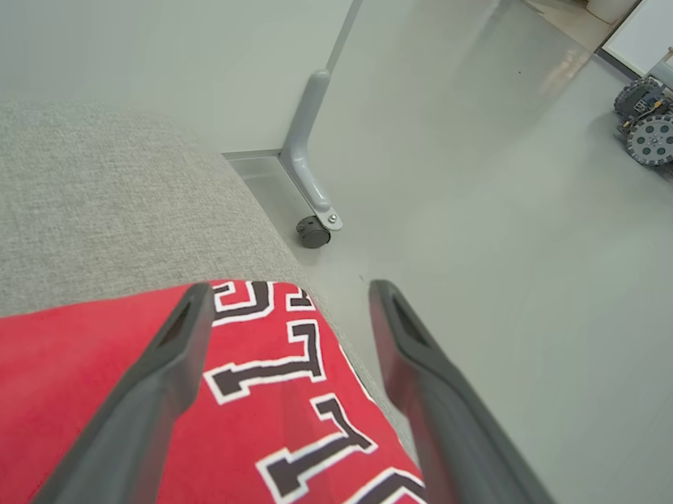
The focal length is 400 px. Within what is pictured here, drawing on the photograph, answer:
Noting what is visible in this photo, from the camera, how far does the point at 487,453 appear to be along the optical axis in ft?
0.216

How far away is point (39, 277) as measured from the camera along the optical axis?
151 mm

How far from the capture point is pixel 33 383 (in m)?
0.098

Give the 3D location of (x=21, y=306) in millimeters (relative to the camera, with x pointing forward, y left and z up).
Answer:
(140, 124, -21)

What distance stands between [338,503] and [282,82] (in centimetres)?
65.6

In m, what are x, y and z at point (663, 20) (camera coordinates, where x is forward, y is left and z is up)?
(2.590, -1.930, 1.373)

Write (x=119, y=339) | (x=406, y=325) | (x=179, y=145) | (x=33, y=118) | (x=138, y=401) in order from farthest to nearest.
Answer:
(x=179, y=145), (x=33, y=118), (x=119, y=339), (x=406, y=325), (x=138, y=401)

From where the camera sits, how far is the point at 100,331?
0.387 feet

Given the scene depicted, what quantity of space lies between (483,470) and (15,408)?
0.364ft

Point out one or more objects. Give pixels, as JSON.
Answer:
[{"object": "floor", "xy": [527, 254]}]

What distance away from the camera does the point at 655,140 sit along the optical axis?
6.358ft

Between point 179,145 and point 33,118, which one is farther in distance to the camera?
point 179,145

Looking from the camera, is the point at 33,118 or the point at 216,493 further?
the point at 33,118

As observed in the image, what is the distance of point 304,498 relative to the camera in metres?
0.121

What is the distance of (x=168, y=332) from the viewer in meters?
0.084

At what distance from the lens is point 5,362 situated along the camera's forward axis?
0.327 feet

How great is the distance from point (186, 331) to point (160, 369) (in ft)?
0.039

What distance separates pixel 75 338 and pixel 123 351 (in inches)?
0.59
